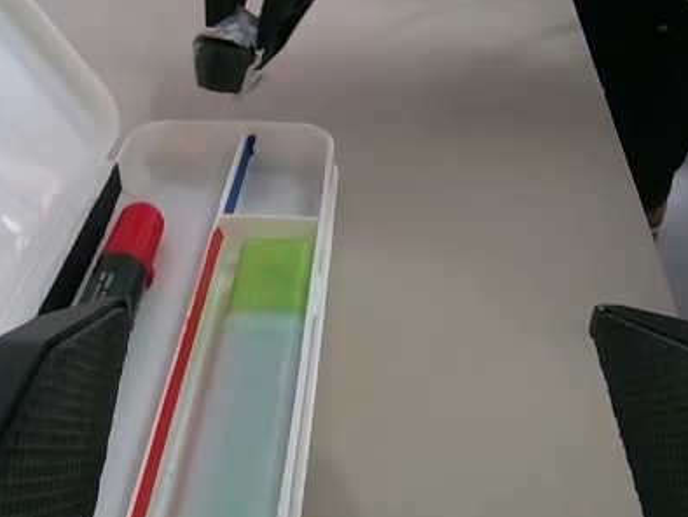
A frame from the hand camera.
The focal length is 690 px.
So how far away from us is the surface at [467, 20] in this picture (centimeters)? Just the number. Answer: 39.3
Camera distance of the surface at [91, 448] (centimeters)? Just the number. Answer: 8.3
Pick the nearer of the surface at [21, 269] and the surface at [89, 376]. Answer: surface at [89, 376]
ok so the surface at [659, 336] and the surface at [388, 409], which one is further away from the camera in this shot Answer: surface at [388, 409]
